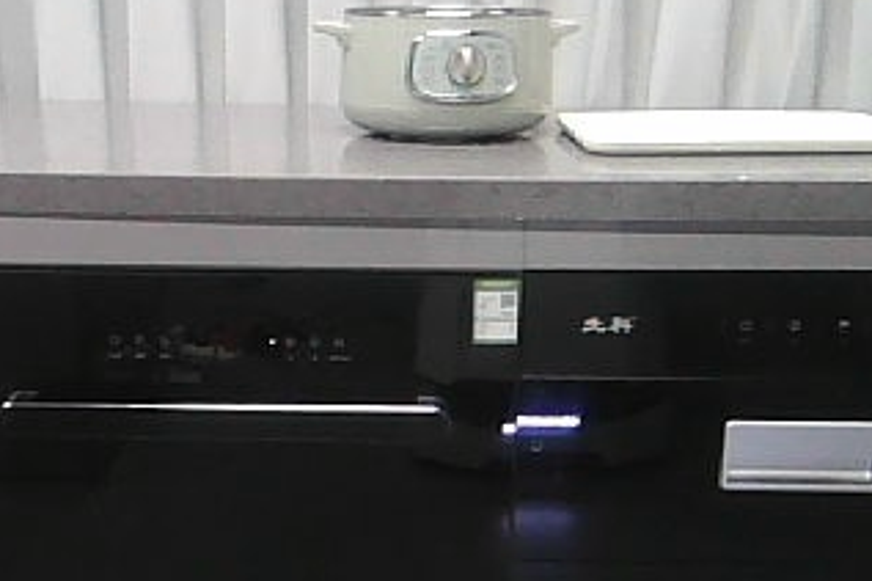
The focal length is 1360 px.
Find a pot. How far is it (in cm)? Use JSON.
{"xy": [433, 72], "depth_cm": 145.2}
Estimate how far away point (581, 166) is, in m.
1.358
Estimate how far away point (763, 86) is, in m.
1.875
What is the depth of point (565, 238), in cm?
130.9
